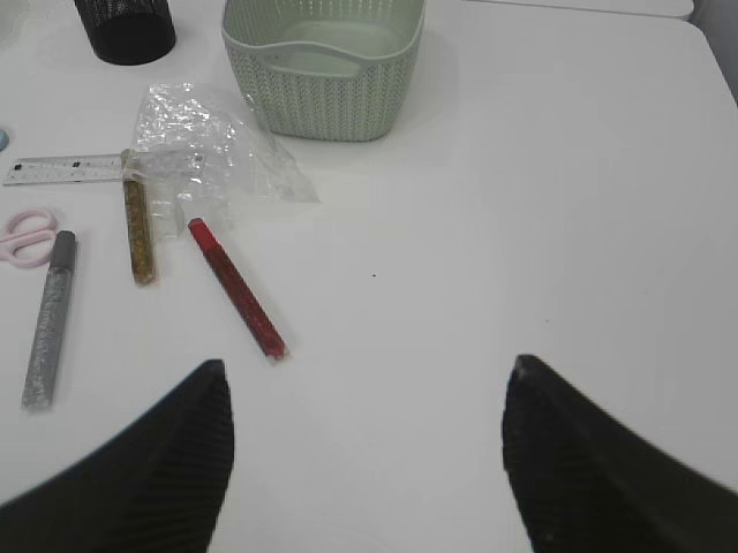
What is the fingertip distance to the crumpled plastic sheet near (208, 138) in mm?
=> 405
